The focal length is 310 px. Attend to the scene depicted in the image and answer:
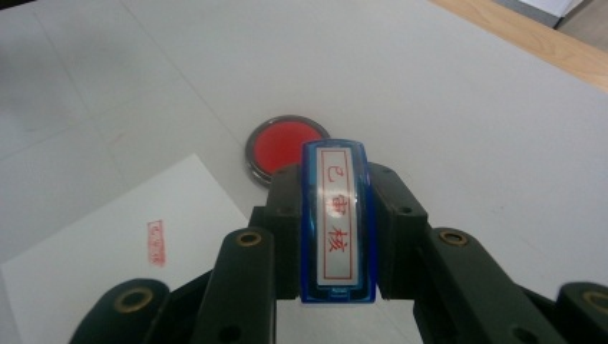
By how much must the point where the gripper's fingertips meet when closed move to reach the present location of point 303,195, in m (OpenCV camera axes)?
(-0.009, 0.000, -0.026)

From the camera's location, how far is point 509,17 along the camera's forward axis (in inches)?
14.93

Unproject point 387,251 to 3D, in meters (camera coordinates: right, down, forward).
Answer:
(0.021, 0.020, 0.076)

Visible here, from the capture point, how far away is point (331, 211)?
0.084m

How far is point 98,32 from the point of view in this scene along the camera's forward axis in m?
0.356

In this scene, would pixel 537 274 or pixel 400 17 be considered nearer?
pixel 537 274

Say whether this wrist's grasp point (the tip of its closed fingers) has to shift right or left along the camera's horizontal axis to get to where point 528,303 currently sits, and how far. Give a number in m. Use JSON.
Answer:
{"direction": "right", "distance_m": 0.029}

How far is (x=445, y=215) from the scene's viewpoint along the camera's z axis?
0.224 metres

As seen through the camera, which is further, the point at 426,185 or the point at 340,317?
the point at 426,185

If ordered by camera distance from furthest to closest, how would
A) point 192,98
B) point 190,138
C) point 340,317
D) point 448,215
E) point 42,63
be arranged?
1. point 42,63
2. point 192,98
3. point 190,138
4. point 448,215
5. point 340,317

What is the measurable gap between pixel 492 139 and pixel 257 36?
0.851 feet

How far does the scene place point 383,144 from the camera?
262 millimetres

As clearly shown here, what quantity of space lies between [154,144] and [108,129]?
49mm

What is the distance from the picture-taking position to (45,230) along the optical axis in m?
0.225

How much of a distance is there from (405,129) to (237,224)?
0.528ft

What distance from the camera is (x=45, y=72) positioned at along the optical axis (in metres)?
0.320

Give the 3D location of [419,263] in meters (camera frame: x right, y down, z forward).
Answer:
(0.028, 0.022, 0.075)

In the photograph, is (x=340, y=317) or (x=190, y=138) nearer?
(x=340, y=317)

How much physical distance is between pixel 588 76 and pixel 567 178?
0.508ft

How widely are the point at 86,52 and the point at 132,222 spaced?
230 mm

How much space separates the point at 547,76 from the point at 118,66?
43.3 cm

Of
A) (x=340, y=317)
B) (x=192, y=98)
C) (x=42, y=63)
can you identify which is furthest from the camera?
(x=42, y=63)

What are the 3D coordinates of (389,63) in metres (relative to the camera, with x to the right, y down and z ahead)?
(0.088, -0.111, 0.320)

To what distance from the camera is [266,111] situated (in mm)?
285

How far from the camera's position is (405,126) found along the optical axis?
0.271 m

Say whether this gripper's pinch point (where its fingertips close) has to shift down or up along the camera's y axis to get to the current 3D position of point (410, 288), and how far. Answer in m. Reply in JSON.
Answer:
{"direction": "down", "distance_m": 0.023}

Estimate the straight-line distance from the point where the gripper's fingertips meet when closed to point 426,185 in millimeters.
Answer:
152
